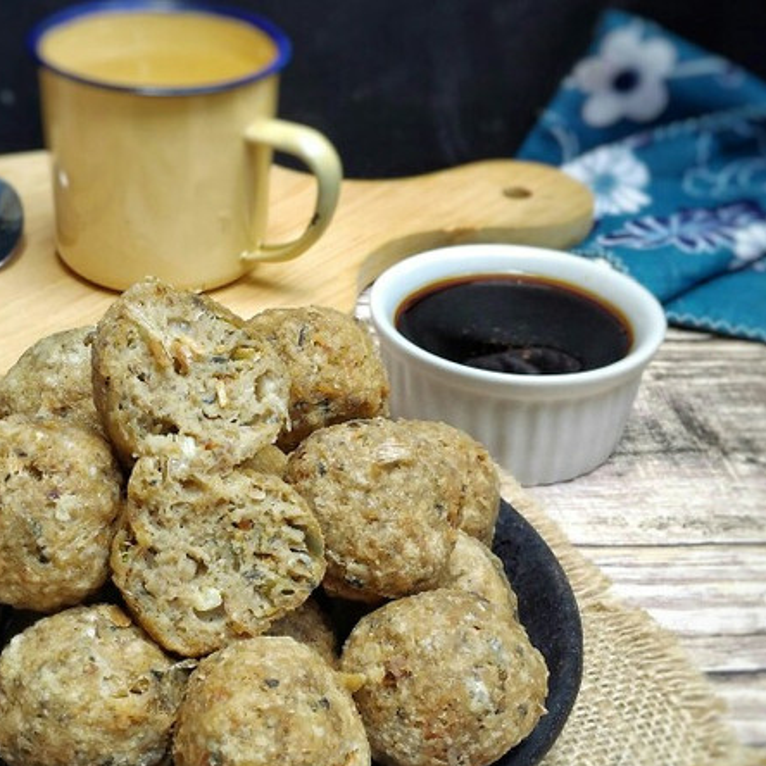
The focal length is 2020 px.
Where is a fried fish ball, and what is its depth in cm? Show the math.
Location: (444, 684)
Edge pixels: (347, 639), (533, 727)
Size in the image = sqrt((533 - 347)**2 + (727 - 639)**2) = 206 px
Physical size ~ 4.2 cm
Depth = focal length * physical size / size in the image = 2020 * 4.2 / 206 = 41.2 cm
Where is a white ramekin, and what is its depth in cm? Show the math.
Location: (520, 401)
Edge pixels: (371, 311), (630, 408)
Size in the image = sqrt((630 - 371)**2 + (408 - 311)**2) = 277 px
Physical size ~ 7.5 cm
Depth = focal length * physical size / size in the image = 2020 * 7.5 / 277 = 54.7 cm
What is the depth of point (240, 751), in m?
0.398
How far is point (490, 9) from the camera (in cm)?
75.0
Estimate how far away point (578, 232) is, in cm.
65.7
